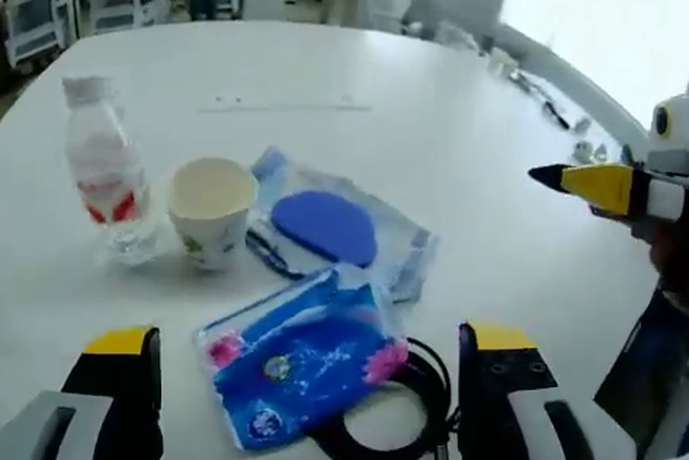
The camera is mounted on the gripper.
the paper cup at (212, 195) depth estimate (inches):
8.8
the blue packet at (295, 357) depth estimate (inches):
7.6
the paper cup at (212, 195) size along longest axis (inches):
3.5
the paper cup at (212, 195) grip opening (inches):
2.3
